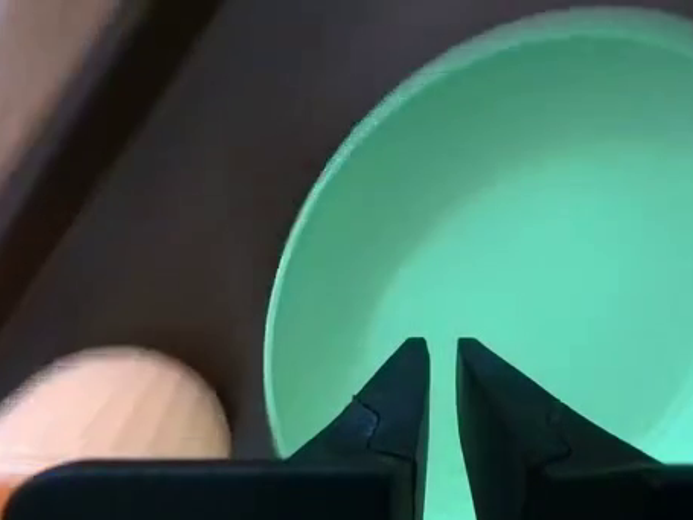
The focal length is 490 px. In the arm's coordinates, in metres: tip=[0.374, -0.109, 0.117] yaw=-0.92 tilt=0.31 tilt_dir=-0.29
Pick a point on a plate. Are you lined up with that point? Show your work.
Plate: pixel (567, 229)
Where the gripper would land: (369, 287)
Error right in the picture ≈ 0.092 m
Error up in the picture ≈ 0.022 m
Picture right, in the arm's axes = (cos(yaw), sin(yaw)) = (cos(-0.92), sin(-0.92)) = (0.606, -0.796)
Picture up, in the arm's axes = (-sin(yaw), cos(yaw)) = (0.796, 0.606)
Move = error right × picture right + error up × picture up = 0.092 × (0.606, -0.796) + 0.022 × (0.796, 0.606) = (0.073, -0.060) m
New position = tip + move = (0.374, -0.109) + (0.073, -0.060) = (0.447, -0.169) m
Distance to move = √(0.073² + (-0.060)²) = 0.094 m
Lined up (within 0.02 m)? 0.094 ≥ 0.02, so no
